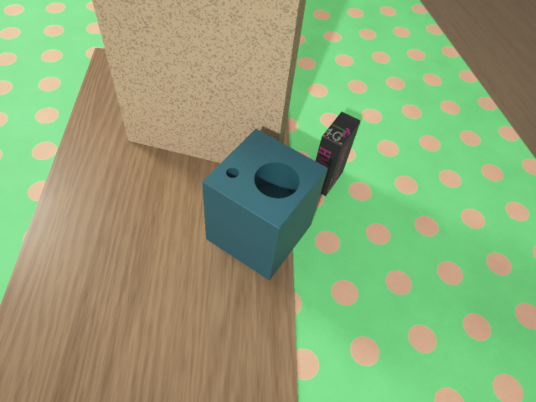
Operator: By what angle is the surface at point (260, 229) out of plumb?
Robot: 0 deg.
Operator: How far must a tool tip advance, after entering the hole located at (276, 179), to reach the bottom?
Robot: 1.0 in.
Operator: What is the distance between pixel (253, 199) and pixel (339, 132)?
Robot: 3.9 in.
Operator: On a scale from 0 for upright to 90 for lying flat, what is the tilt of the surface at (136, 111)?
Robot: 0 deg.
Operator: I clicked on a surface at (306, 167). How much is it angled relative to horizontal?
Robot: 0 deg.
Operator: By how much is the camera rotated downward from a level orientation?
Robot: 55 deg.
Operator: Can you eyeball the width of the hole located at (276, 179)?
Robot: 1.2 in.
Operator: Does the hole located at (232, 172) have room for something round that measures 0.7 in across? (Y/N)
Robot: N.
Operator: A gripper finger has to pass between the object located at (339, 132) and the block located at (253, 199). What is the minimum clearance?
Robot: 1.3 in.
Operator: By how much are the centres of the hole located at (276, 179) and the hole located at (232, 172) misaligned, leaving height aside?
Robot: 1.2 in.
